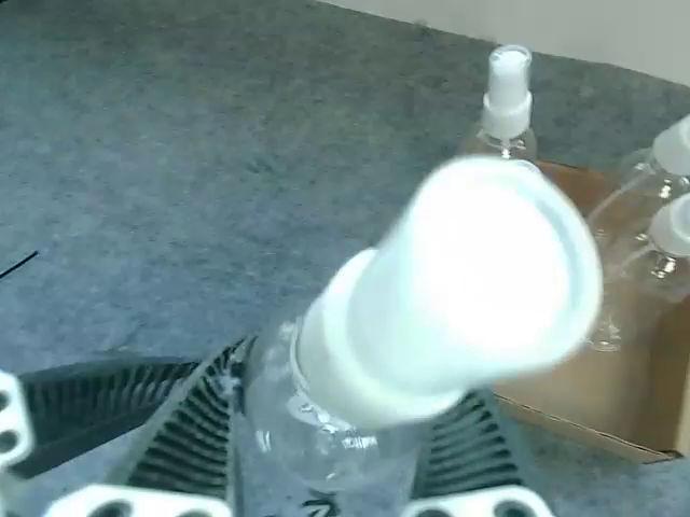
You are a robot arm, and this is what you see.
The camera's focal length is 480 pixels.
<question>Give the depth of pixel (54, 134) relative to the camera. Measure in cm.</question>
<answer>43.4 cm.</answer>
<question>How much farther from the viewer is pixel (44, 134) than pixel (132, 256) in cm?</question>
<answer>7.7 cm.</answer>
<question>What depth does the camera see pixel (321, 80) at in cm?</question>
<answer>43.3 cm.</answer>
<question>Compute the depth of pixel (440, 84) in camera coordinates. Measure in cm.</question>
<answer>41.5 cm.</answer>
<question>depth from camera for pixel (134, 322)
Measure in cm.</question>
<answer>33.2 cm.</answer>
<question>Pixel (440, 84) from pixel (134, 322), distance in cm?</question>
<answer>30.5 cm.</answer>
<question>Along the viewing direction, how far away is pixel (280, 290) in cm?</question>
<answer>33.3 cm.</answer>
